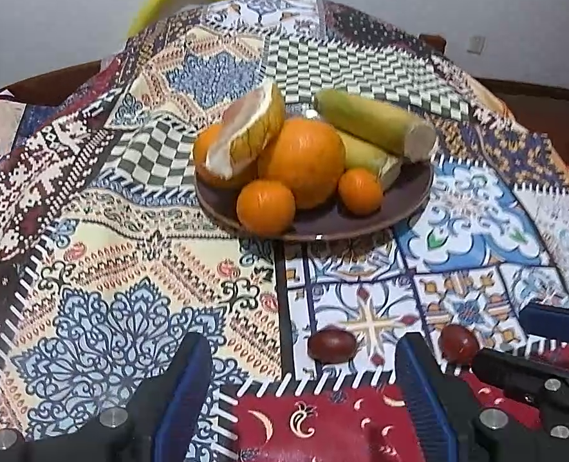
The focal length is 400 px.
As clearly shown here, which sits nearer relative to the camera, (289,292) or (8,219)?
(289,292)

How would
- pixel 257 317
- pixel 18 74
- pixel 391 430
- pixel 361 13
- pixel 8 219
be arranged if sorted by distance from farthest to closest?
pixel 18 74, pixel 361 13, pixel 8 219, pixel 257 317, pixel 391 430

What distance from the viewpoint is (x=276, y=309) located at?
0.767 feet

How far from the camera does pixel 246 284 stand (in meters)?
0.25

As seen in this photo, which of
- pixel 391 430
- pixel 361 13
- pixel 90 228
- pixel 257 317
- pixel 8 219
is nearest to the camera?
pixel 391 430

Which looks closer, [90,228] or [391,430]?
[391,430]

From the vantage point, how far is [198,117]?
41.5 cm

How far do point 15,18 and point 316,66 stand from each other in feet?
4.48

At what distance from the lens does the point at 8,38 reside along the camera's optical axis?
113.8 cm

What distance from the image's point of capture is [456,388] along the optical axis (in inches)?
3.24

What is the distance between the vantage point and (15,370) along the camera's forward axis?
0.18 meters

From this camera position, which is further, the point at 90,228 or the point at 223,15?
the point at 223,15

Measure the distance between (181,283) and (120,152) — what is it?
16.7 cm

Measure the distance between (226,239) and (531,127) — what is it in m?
1.82

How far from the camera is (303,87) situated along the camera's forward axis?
0.46m

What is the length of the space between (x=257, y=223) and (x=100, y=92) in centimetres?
44.1

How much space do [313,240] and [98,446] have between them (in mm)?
221

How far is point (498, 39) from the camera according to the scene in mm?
1521

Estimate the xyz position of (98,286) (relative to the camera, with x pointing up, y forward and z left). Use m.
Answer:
(-0.034, 0.228, 0.117)

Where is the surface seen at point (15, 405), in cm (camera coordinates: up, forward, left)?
(-9.4, 16.5, 15.0)

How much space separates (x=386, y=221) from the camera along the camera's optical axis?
25.7 centimetres

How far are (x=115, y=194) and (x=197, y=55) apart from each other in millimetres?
302

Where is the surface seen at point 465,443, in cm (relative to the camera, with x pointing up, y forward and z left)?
(-4.2, 6.4, -3.5)
